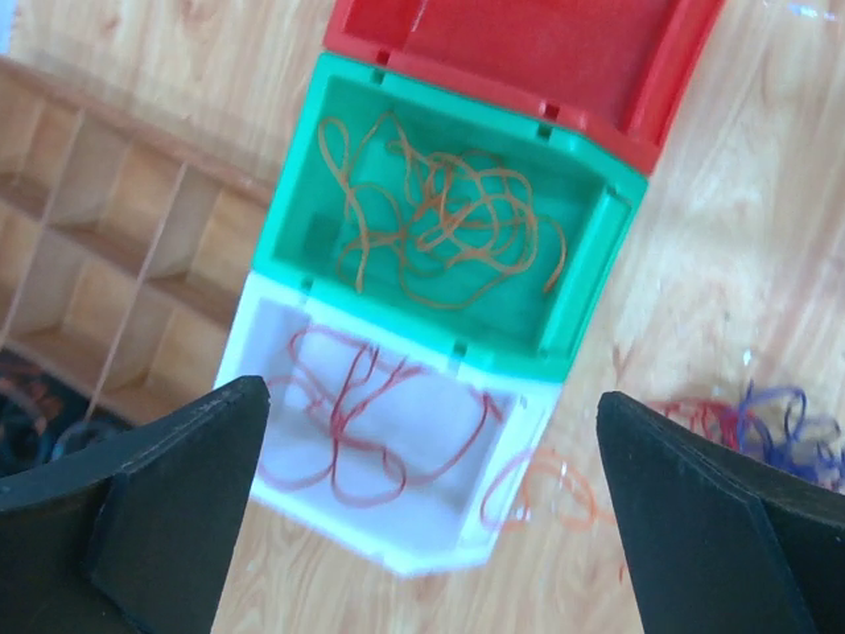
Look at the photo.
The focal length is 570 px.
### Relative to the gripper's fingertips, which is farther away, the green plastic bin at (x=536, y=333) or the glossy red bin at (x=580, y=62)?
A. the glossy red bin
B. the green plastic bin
A. the glossy red bin

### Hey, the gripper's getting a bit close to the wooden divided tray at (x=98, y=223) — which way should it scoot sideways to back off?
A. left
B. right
B. right

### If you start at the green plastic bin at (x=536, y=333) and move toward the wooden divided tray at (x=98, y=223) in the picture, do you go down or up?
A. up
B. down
A. up

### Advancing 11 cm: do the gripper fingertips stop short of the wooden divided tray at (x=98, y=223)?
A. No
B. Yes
B. Yes

